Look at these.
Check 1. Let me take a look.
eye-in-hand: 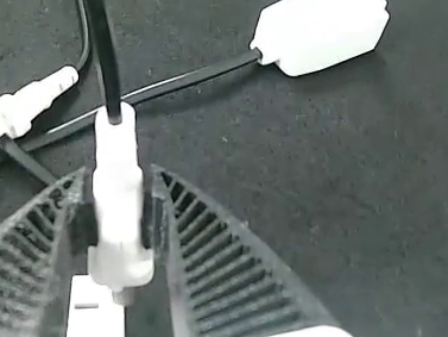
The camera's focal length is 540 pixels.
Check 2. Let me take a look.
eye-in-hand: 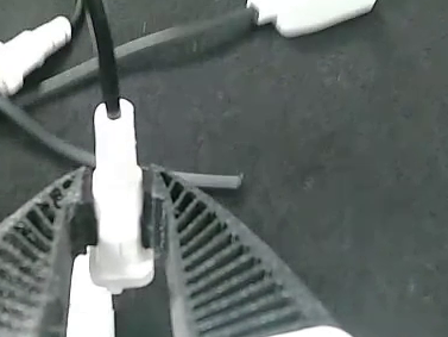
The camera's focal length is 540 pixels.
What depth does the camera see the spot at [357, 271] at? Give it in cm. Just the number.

17.1

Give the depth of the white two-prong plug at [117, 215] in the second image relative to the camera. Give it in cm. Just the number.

12.4

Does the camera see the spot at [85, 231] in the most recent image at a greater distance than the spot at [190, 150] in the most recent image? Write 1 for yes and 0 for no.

0

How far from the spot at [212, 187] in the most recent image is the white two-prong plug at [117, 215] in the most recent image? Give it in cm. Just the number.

5.4

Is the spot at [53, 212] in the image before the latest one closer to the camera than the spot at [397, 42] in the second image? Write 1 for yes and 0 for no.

1

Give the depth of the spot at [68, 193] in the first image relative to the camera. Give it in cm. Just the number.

11.9

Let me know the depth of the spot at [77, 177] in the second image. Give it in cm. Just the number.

12.4

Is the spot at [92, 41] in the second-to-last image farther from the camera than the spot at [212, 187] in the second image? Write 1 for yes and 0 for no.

1

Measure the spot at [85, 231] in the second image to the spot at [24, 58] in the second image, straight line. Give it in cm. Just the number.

8.3

